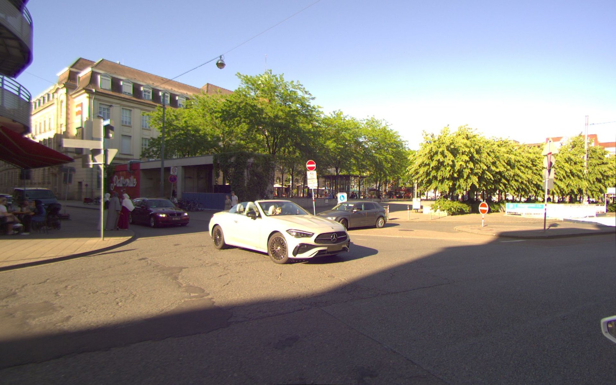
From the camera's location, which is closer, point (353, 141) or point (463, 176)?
point (463, 176)

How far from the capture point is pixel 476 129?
31.6 m

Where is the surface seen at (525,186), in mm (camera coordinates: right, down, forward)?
(22783, -874, 33538)

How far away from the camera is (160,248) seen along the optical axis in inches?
361

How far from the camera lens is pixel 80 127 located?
51668mm

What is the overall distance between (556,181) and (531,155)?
4743 millimetres

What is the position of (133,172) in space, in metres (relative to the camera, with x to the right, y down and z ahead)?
(-21.63, -2.63, 38.57)

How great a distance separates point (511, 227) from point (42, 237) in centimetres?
1891

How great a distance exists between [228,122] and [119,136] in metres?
33.4

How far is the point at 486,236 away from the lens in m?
12.7

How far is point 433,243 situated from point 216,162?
23305mm

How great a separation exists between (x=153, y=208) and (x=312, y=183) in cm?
862

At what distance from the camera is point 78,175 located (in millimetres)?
52298

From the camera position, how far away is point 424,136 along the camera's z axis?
27452 mm

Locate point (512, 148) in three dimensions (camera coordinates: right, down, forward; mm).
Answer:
(21492, -4796, 33626)

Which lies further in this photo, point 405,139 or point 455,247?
point 405,139

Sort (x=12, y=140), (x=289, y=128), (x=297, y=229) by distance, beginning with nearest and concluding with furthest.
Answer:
(x=297, y=229)
(x=12, y=140)
(x=289, y=128)

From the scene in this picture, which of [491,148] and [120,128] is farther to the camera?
[120,128]

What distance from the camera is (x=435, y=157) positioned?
1007 inches

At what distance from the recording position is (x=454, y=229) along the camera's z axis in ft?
48.5

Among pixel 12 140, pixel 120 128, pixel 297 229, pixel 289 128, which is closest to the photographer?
pixel 297 229

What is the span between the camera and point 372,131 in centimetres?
4773

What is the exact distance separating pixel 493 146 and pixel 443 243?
26866 mm
